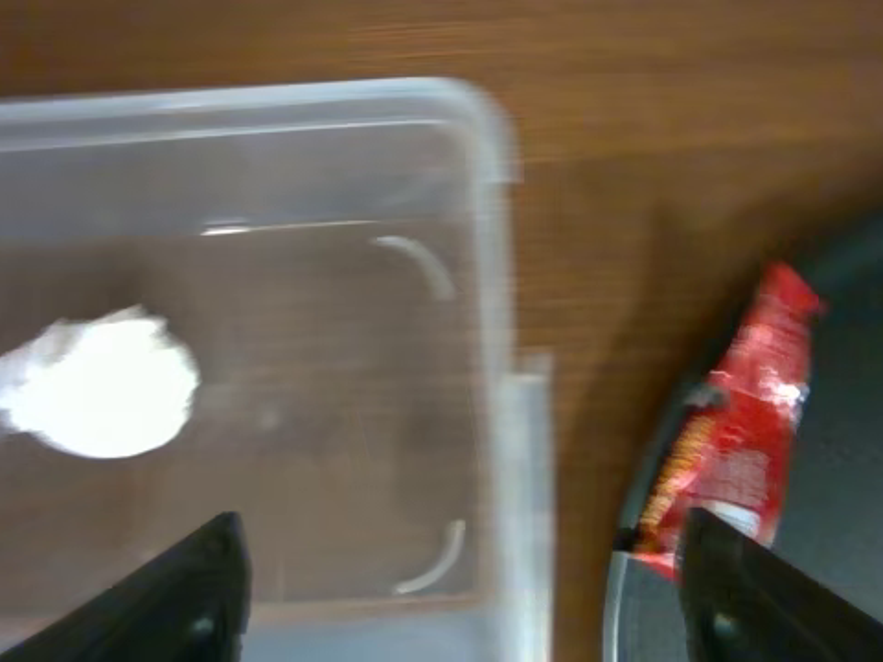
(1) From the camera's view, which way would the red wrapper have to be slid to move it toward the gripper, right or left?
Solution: left
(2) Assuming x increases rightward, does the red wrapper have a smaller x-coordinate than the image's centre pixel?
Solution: no
